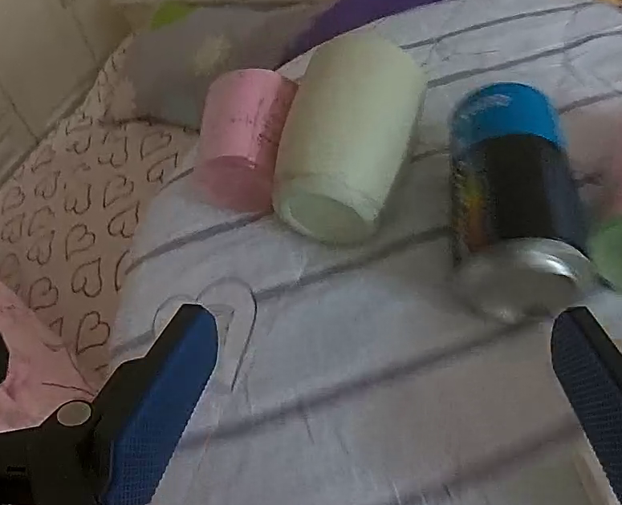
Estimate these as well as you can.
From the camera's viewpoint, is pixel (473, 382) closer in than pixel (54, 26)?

yes

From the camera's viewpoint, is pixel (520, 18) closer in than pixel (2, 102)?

yes

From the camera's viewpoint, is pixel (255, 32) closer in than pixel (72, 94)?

yes

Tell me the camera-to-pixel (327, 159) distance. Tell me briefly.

Pixel (327, 159) lies at roughly 24.8 cm from the camera.

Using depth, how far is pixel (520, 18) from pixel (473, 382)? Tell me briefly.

Pixel (520, 18) and pixel (473, 382) sit about 33.2 cm from each other.

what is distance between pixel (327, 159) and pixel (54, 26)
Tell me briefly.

The distance from pixel (327, 159) to pixel (54, 26) is 184.4 cm.

